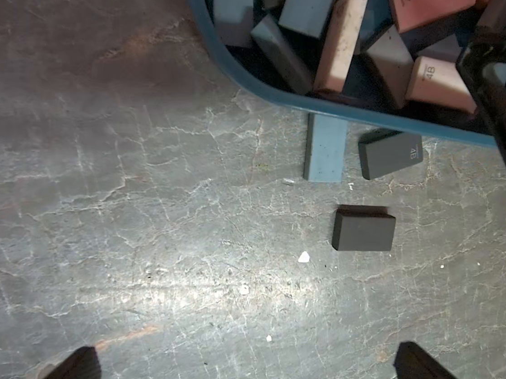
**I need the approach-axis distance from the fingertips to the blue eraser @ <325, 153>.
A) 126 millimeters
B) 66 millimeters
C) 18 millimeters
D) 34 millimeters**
A

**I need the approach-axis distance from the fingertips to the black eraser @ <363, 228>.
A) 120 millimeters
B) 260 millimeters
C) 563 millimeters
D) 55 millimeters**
A

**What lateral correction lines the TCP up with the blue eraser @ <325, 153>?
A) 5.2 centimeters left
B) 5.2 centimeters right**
B

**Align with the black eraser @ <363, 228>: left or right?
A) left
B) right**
B

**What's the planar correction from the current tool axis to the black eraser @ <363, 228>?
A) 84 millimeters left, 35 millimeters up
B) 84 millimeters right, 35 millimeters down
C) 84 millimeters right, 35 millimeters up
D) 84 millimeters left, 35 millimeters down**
B

